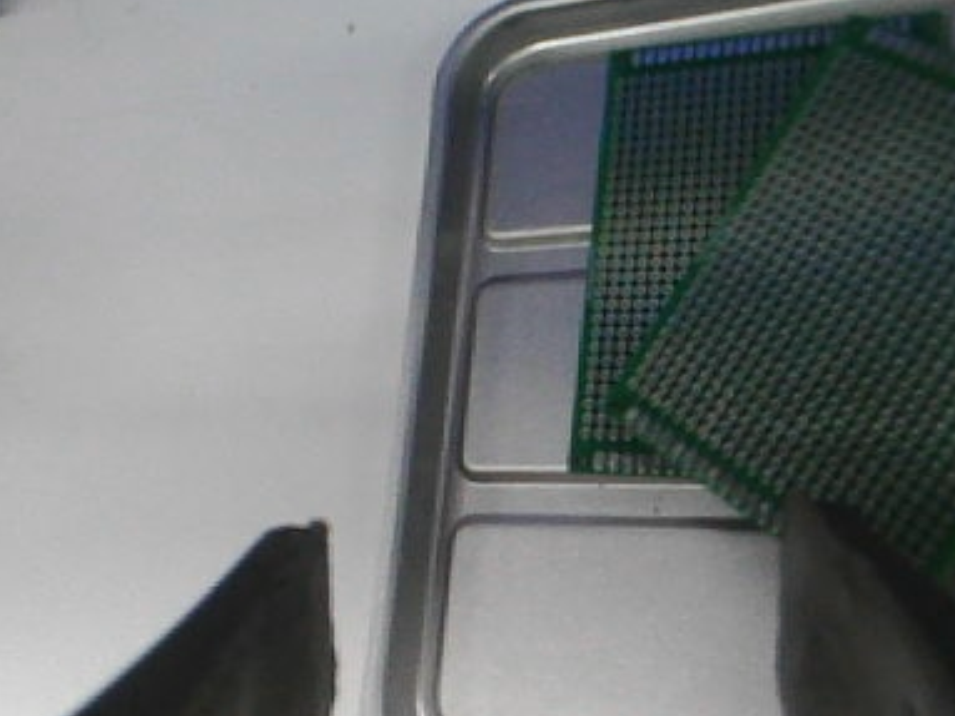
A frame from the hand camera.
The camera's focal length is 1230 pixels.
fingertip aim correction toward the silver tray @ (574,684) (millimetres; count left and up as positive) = (-4, -62)
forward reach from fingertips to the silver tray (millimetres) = 66
